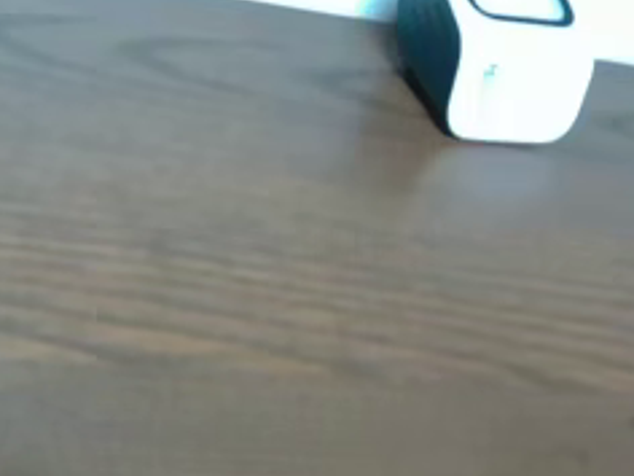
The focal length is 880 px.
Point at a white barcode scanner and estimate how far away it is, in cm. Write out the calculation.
Position in the image: (492, 44)
Opposite edges: (406, 66), (568, 0)
Span in pixels = sqrt((568 - 406)^2 + (66 - 0)^2) = 175 px
Physical span: about 9.7 cm
Distance = focal length * physical span / span in pixels = 880 * 9.7 / 175 = 48.8 cm
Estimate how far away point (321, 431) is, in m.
0.319
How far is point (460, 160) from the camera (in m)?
0.487
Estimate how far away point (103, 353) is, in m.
0.323
